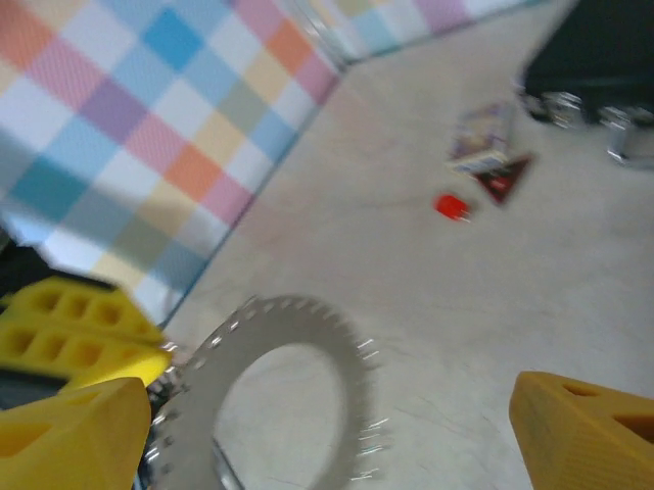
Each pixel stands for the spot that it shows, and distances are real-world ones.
The spot at pixel <71, 279> lies at a distance from the spot at pixel <115, 455> of about 0.113 m.
The spot at pixel <91, 114> lies at a distance from the spot at pixel <98, 470> of about 0.770 m.
The spot at pixel <464, 203> lies at a distance from the spot at pixel <197, 364> of about 0.334 m.
In this image, the depth of the spot at pixel <58, 253> is roughly 0.705 m.
Of the spot at pixel <115, 455> and the spot at pixel <71, 279>, the one sitting further away is the spot at pixel <71, 279>.
The distance between the lens and the spot at pixel <197, 364> is 0.170 m.
In terms of distance to the camera, between the spot at pixel <91, 114> and the spot at pixel <98, 470> the larger belongs to the spot at pixel <91, 114>.
